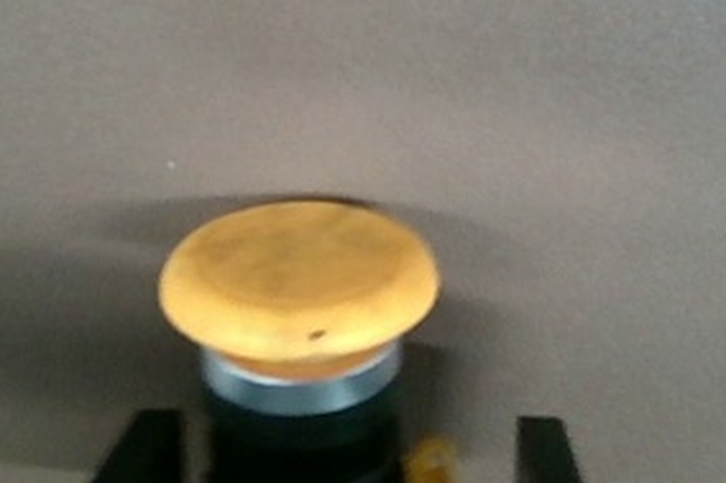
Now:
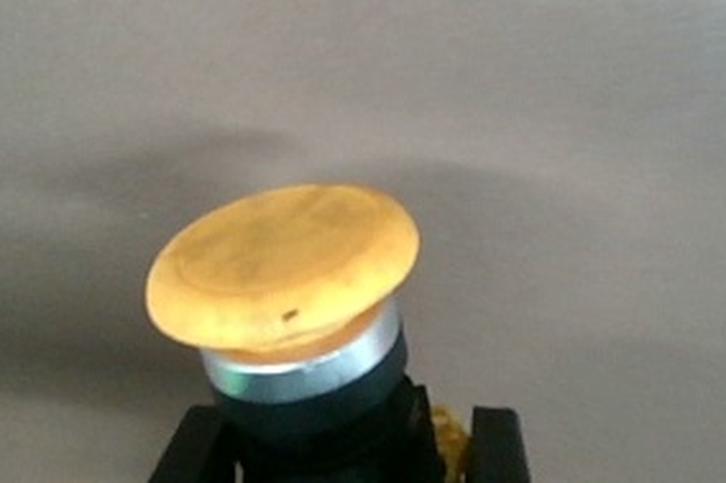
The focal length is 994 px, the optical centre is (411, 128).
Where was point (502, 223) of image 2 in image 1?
[610, 184]
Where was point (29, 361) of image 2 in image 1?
[39, 341]
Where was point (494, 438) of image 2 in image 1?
on the gripper
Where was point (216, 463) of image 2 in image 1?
on the gripper
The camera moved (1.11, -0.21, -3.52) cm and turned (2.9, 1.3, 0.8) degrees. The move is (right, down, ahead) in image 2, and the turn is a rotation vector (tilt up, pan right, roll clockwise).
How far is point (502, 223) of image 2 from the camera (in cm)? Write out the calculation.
Match in image 1: (610, 184)
Lens distortion: small
Corrected for the turn = (610, 184) rotated by (-2.9, -1.3, -0.8) degrees = (589, 232)
Shift in x = 589 - 502 = 87 px
Pixels from centre = 589 - 411 = 178 px
Depth = (focal length * move right - pixels from centre * move ahead) / shift = (994 * 1.11 - 178 * (-3.52)) / 87 = (1103.34 - (-626.56)) / 87 = 1729.9 / 87 = 19.9 cm
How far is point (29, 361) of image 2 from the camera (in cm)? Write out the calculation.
Match in image 1: (39, 341)
Lens distortion: small
Corrected for the turn = (39, 341) rotated by (-2.9, -1.3, -0.8) degrees = (12, 402)
Shift in y = 402 - 361 = 41 px
Pixels from centre = 402 - 128 = 274 px
Depth = (focal length * move down - pixels from centre * move ahead) / shift = (994 * (-0.21) - 274 * (-3.52)) / 41 = (-208.74 - (-964.48)) / 41 = 755.74 / 41 = 18.4 cm
